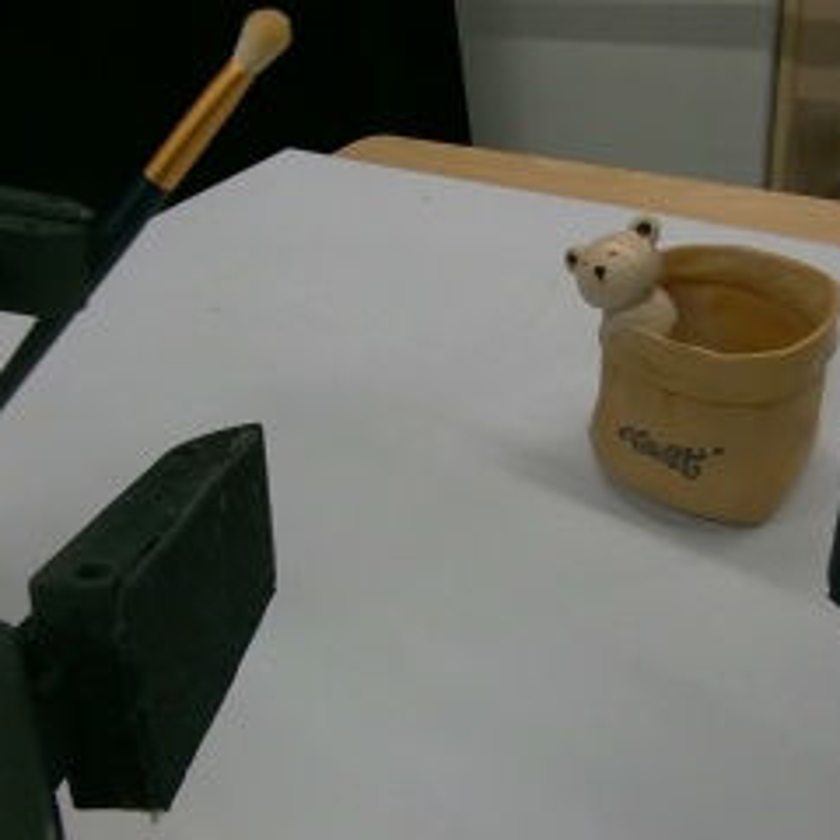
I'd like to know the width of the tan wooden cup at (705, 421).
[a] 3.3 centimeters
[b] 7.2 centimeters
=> b
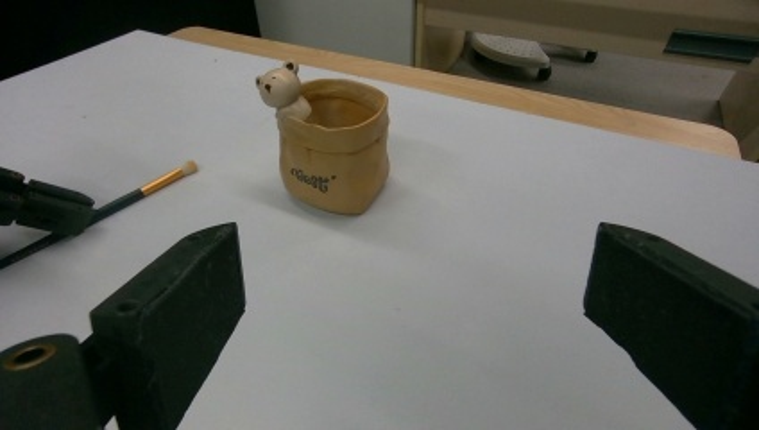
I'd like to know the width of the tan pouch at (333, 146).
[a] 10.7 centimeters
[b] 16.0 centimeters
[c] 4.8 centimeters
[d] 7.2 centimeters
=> d
